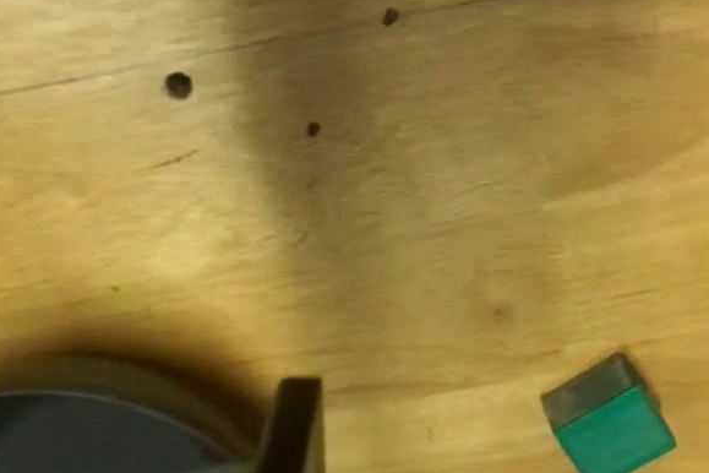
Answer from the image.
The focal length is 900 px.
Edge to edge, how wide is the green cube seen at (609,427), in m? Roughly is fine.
0.04 meters.
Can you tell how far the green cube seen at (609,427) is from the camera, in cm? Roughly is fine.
37 centimeters.
